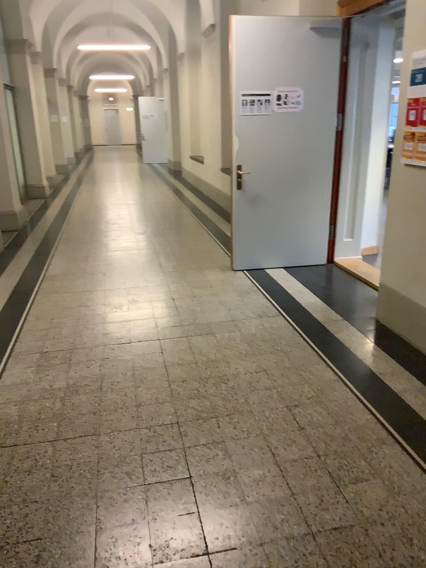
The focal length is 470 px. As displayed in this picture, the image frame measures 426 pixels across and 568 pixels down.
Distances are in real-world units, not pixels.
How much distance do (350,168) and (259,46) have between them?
150cm

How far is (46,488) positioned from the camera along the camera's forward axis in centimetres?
201

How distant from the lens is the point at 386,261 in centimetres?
348

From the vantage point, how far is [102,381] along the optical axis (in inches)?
112

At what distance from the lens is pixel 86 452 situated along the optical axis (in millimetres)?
2223

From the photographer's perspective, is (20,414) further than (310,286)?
No

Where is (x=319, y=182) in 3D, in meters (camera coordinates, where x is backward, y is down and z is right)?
(-4.73, -0.96, 1.08)

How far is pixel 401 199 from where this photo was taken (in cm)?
323

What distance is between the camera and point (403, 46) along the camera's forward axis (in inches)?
122

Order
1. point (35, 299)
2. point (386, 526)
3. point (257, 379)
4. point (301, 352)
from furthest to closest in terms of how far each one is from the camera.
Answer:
point (35, 299), point (301, 352), point (257, 379), point (386, 526)

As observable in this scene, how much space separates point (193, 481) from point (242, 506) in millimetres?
247

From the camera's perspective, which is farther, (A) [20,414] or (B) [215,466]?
(A) [20,414]

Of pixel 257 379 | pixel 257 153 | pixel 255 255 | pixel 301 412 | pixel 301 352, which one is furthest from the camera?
pixel 255 255

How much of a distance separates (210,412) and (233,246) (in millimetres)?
2523

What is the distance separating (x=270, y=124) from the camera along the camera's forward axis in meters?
4.48

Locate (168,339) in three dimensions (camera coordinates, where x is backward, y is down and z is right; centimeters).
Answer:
(-338, 44, -31)

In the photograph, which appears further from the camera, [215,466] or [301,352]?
[301,352]

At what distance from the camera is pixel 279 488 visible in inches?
78.3

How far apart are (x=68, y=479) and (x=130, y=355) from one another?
116cm

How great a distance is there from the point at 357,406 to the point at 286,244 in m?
2.56

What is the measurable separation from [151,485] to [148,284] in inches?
104

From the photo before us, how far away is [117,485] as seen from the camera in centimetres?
202

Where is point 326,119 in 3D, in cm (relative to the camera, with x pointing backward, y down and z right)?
(-455, -153, 110)
